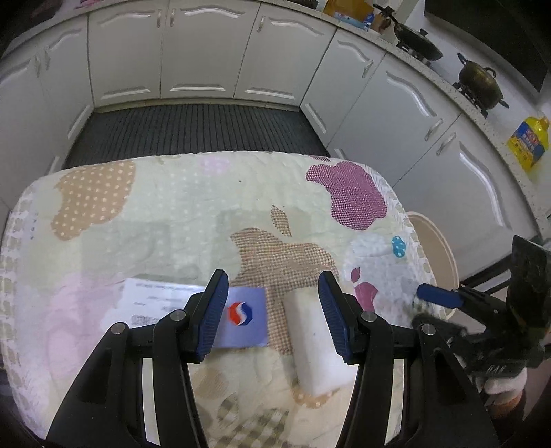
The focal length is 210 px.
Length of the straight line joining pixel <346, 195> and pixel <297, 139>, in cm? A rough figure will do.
around 99 cm
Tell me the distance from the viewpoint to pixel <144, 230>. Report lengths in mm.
around 168 mm
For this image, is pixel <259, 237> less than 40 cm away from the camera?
yes
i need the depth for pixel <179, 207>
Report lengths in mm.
around 189 mm
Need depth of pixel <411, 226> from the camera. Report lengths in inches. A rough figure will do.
around 11 in
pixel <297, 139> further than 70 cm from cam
yes
